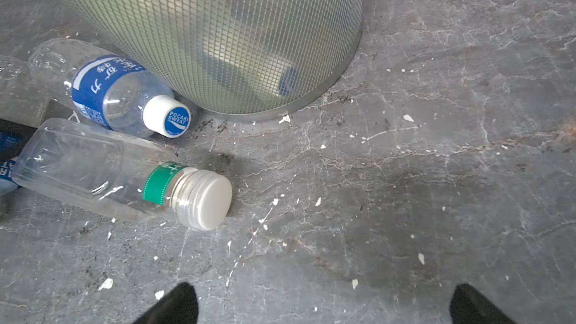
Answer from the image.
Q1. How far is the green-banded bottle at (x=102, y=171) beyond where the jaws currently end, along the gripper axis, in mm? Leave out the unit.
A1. 104

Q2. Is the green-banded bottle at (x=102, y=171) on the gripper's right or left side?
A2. left

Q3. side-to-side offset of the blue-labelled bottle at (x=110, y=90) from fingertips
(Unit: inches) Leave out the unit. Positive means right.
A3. -6.8

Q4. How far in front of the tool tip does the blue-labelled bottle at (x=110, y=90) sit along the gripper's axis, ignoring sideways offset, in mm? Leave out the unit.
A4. 149

